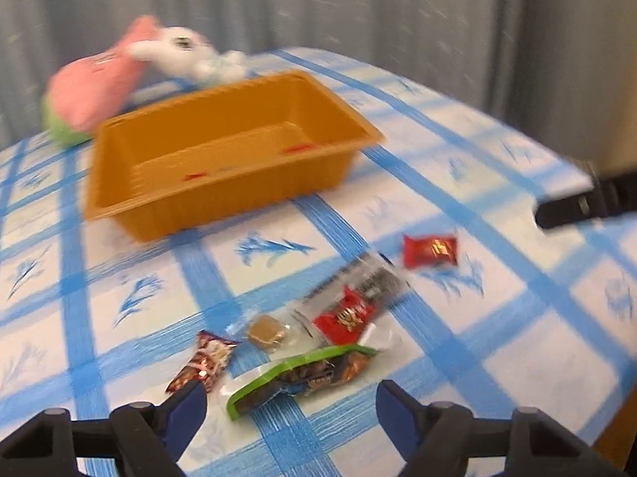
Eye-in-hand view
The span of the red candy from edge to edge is 1.1 inches.
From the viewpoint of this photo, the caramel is 10.4 inches away.
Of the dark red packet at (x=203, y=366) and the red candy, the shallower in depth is the dark red packet.
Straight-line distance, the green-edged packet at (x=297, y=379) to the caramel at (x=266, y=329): 2.1 inches.
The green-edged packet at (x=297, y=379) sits 8.8 inches from the camera.
